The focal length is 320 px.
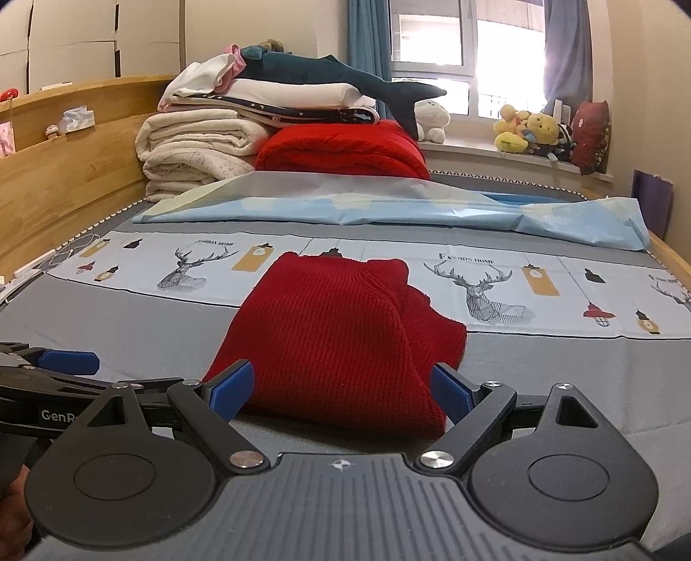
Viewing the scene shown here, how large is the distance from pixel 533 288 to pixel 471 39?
210.6 cm

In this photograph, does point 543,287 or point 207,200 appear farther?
point 207,200

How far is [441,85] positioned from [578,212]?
1607 millimetres

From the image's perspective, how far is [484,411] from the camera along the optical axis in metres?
0.076

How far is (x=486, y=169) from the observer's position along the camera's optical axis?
1.295 m

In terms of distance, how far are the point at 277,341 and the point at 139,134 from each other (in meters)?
1.285

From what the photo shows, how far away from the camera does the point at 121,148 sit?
1.020m

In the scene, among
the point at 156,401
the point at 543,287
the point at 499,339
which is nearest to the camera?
the point at 156,401

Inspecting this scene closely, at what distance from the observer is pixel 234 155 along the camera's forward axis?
105.5cm

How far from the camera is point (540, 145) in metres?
1.233

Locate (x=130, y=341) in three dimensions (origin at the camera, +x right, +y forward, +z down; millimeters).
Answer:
(-348, 445, 86)

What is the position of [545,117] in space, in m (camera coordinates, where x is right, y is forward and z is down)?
(0.968, 1.156, -0.820)

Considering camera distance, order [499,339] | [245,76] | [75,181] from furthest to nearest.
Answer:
[245,76]
[75,181]
[499,339]

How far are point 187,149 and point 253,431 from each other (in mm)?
1076

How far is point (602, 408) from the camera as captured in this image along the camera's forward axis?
0.291 m

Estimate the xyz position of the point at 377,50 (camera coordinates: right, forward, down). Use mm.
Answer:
(223, 1621, -1502)

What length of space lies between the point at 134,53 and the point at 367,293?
164.6 centimetres

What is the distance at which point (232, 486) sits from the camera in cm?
4.8

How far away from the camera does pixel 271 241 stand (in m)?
0.763

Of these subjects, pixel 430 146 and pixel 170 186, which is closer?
pixel 170 186

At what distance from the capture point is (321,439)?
0.303 m

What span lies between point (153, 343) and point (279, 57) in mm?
1144

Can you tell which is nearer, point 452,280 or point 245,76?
point 452,280
